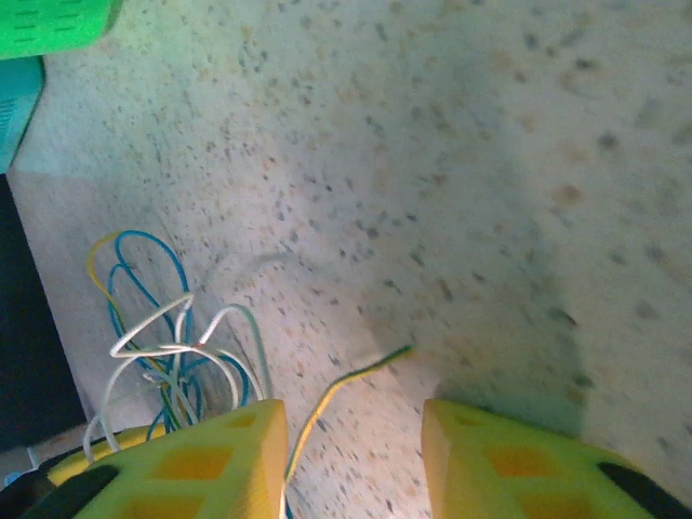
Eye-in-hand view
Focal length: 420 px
**Question:** Check which of the spot at 305,236 and the spot at 107,355 is farther from the camera. Use a full sentence.
**Answer:** Depth comparison of the spot at 305,236 and the spot at 107,355: the farther is the spot at 107,355.

**Question:** Estimate how far from the lens the spot at 212,446 is. Use a full sentence.
**Answer:** The camera sees the spot at 212,446 at a depth of 7.2 centimeters.

**Question:** Checking: how far is the spot at 357,58 from the spot at 212,446? Reply in plain English.
**Answer:** Straight-line distance, the spot at 357,58 to the spot at 212,446: 7.7 centimeters.

